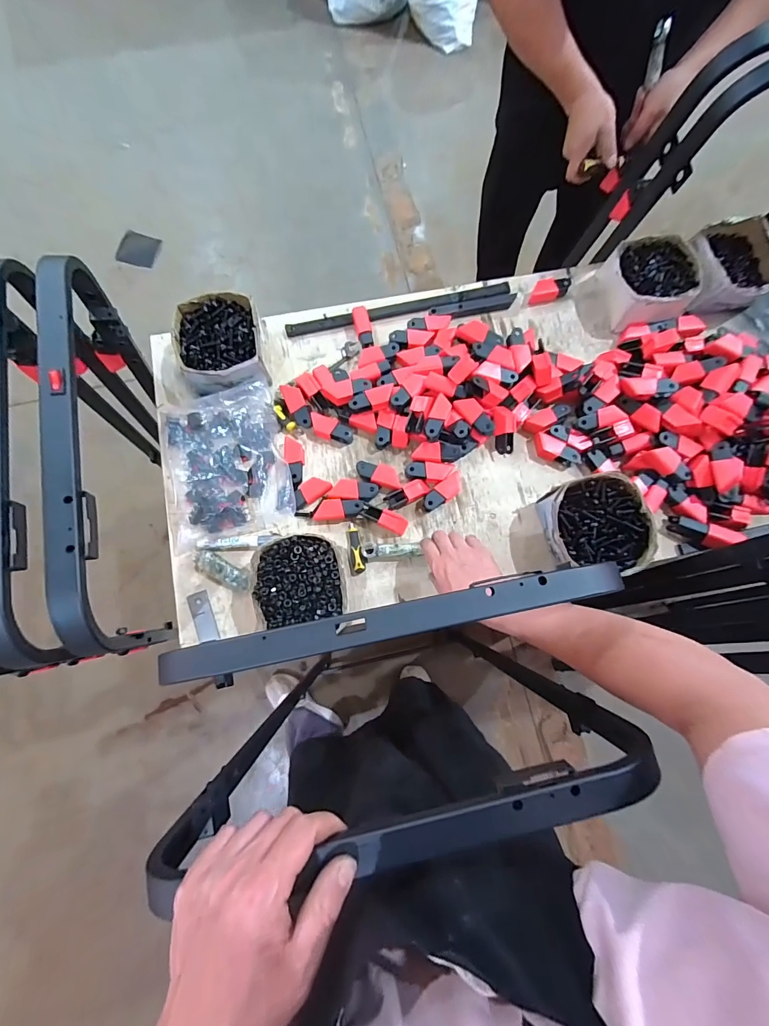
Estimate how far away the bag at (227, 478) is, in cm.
69.4
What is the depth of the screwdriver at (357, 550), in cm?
68.0
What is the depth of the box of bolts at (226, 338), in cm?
70.1
